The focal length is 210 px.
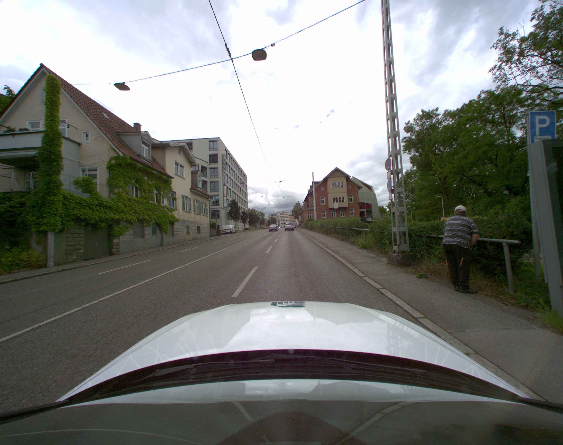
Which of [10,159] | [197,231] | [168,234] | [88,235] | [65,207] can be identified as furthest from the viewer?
[197,231]

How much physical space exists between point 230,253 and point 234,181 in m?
57.2

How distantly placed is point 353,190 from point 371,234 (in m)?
43.3

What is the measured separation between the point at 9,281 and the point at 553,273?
14.5 meters

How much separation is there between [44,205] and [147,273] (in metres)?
7.59

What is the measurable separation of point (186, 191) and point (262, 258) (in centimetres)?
1986

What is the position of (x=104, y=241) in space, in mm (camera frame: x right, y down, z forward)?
(-11777, 1333, 13715)

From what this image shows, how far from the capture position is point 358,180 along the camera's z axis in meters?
60.5

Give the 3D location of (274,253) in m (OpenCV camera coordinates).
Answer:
(-0.56, 1.59, 10.53)

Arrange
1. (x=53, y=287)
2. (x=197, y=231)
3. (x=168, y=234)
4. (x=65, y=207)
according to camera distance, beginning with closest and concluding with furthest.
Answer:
(x=53, y=287), (x=65, y=207), (x=168, y=234), (x=197, y=231)

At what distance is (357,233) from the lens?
1273 centimetres

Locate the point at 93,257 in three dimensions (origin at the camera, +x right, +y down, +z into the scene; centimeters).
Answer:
(-1169, 217, 1282)

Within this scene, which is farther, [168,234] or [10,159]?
[168,234]

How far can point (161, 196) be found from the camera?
1986 centimetres

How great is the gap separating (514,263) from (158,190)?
73.8ft

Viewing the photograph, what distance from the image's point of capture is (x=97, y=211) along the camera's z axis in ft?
41.8

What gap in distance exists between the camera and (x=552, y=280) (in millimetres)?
2846

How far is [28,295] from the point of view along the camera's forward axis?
5.48 metres

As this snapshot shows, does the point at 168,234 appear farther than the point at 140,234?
Yes

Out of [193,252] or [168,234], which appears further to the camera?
[168,234]

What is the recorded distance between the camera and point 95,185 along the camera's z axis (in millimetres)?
14618

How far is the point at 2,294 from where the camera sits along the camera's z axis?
19.4 feet

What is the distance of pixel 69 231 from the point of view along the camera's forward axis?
11243mm
